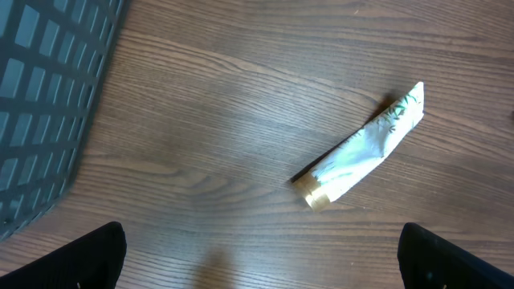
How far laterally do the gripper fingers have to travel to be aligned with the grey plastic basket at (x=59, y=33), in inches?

6.1 inches left

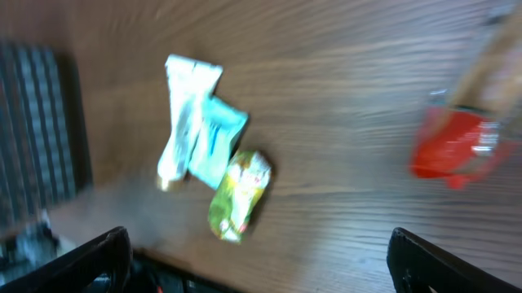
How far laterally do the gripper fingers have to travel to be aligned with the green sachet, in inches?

0.7 inches left

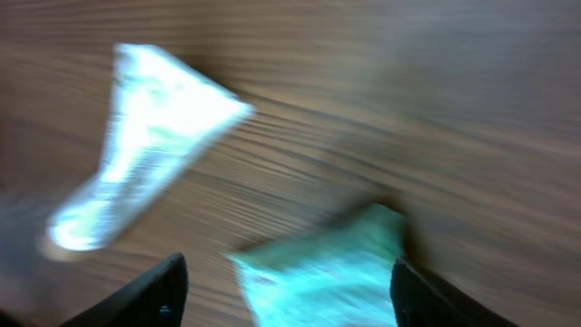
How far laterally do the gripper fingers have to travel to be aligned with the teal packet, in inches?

0.7 inches right

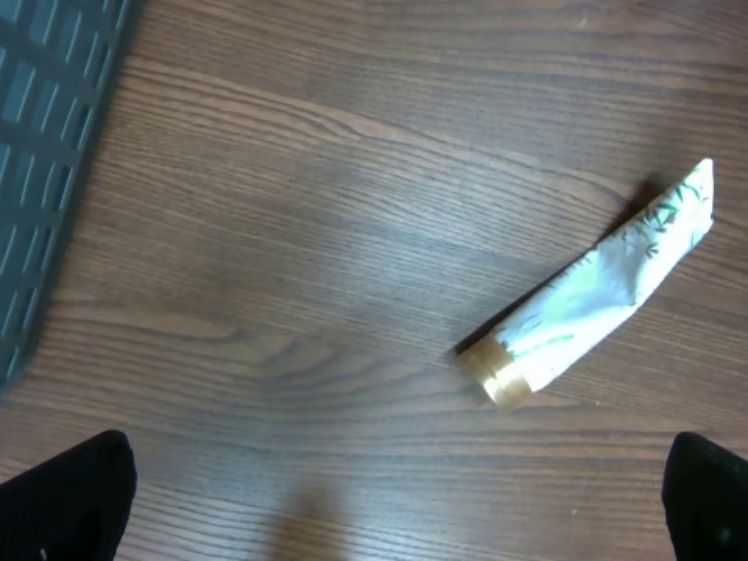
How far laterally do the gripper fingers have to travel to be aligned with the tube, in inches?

5.6 inches right

